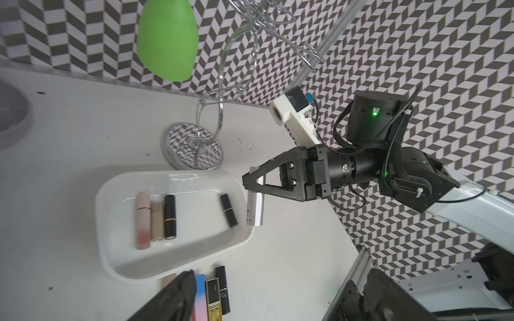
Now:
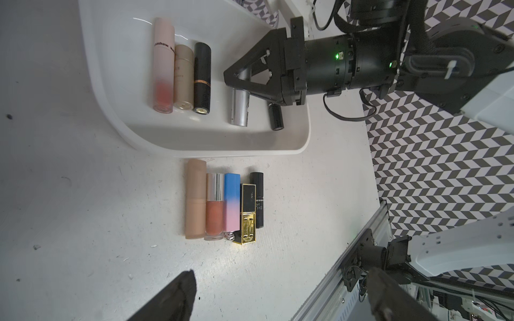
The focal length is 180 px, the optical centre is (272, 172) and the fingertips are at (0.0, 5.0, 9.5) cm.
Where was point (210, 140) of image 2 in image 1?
[179, 256]
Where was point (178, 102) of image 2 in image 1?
[153, 239]
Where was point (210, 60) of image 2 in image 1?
[174, 204]
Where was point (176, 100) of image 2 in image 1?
[152, 238]
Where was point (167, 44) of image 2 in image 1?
[145, 206]
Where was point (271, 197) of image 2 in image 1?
[236, 283]
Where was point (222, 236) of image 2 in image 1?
out of view
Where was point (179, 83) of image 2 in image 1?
[153, 227]
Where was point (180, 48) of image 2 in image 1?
[154, 204]
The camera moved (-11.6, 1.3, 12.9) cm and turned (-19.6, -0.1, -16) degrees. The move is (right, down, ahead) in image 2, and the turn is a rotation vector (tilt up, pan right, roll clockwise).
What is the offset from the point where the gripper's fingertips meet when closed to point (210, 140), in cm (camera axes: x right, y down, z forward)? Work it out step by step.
In image 1: (179, 256)
Lens distortion: small
With the camera's turn undone = (179, 256) rotated by (19.6, 0.1, 16) degrees = (176, 164)
Shift in x = 176 − 210 = -34 px
Pixels from centre = 176 − 272 = -96 px
Depth = (focal length × move right − pixels from centre × move ahead) / shift = (180 × (-11.6) − (-96) × 12.9) / (-34) = (-2088 − (-1238.4)) / (-34) = -849.6 / (-34) = 25.0 cm
Right of the camera ≈ -8.6 cm
Down from the camera ≈ -4.2 cm
Offset = (right, down, depth) − fingertips = (-8.6, -4.2, 25.0) − (0.0, 5.0, 9.5) = (-8.6, -9.2, 15.5) cm
Between the fingers? no
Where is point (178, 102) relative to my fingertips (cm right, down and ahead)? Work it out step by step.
In image 1: (153, 239)
Lens distortion: small, but non-square pixels can throw off triangulation
Depth ≈ 21.2 cm
Right of the camera ≈ -11.2 cm
Down from the camera ≈ -7.7 cm
Offset = (right, down, depth) − fingertips = (-11.2, -7.7, 21.2) − (0.0, 5.0, 9.5) = (-11.2, -12.7, 11.7) cm
Between the fingers? no
